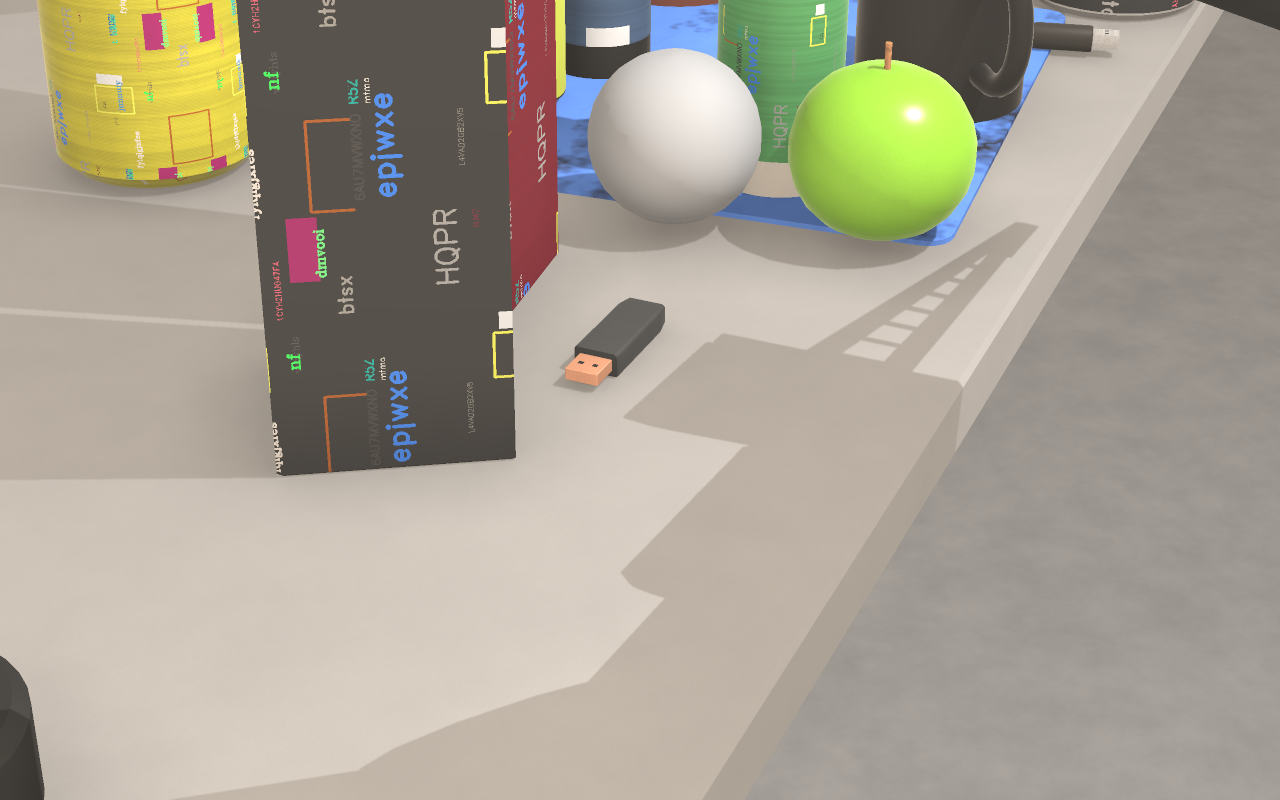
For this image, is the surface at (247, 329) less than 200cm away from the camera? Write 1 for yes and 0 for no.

1

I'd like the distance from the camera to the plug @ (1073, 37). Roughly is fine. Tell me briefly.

Its depth is about 103cm.

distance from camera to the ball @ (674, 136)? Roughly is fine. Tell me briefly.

Maybe 82cm.

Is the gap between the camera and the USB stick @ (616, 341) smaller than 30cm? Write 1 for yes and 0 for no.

0

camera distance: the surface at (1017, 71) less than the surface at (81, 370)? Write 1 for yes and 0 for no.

0

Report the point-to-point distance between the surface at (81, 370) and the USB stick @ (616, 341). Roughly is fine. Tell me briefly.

Roughly 18cm.

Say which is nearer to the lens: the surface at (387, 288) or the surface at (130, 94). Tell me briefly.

The surface at (387, 288) is nearer the lens.

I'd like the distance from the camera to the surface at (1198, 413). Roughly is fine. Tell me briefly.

About 224cm.

